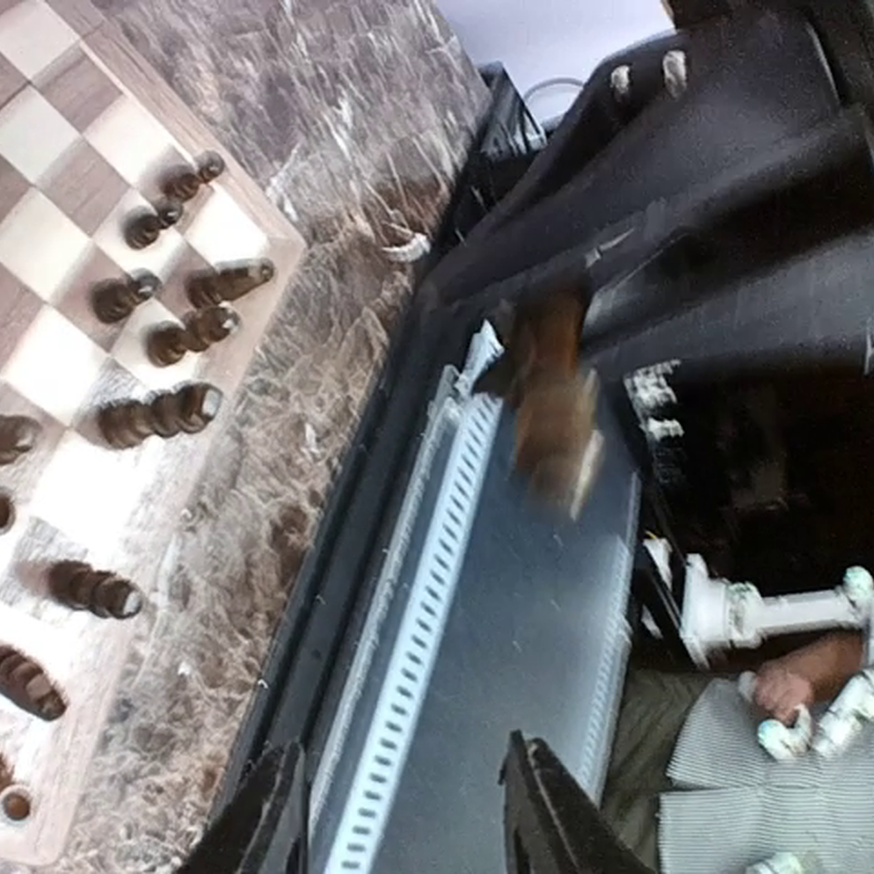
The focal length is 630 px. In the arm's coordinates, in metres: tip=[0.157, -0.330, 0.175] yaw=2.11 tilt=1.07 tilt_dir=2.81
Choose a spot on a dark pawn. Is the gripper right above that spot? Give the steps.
Dark pawn: pixel (4, 437)
Where the gripper would land: (55, 660)
Error right in the image: about -0.025 m
Error up in the image: about 0.067 m
Image right, in the arm's axes = (cos(yaw), sin(yaw)) = (cos(2.11), sin(2.11)) = (-0.513, 0.858)
Image up, in the arm's axes = (-sin(yaw), cos(yaw)) = (-0.858, -0.513)
Move = error right * image right + error up * image up = -0.025 * (-0.513, 0.858) + 0.067 * (-0.858, -0.513) = (-0.045, -0.056) m
Goal = tip + move = (0.157, -0.330) + (-0.045, -0.056) = (0.112, -0.386) m
Distance to move = sqrt((-0.045)^2 + (-0.056)^2) = 0.072 m
Lined up (within 0.02 m)? 0.072 >= 0.02, so no
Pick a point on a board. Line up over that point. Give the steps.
Board: pixel (0, 132)
Where the gripper would land: (55, 660)
Error right in the image: about -0.044 m
Error up in the image: about 0.172 m
Image right, in the arm's axes = (cos(yaw), sin(yaw)) = (cos(2.11), sin(2.11)) = (-0.513, 0.858)
Image up, in the arm's axes = (-sin(yaw), cos(yaw)) = (-0.858, -0.513)
Move = error right * image right + error up * image up = -0.044 * (-0.513, 0.858) + 0.172 * (-0.858, -0.513) = (-0.125, -0.126) m
Goal = tip + move = (0.157, -0.330) + (-0.125, -0.126) = (0.032, -0.456) m
Distance to move = sqrt((-0.125)^2 + (-0.126)^2) = 0.177 m
Lined up already (within 0.02 m)? 0.177 >= 0.02, so no
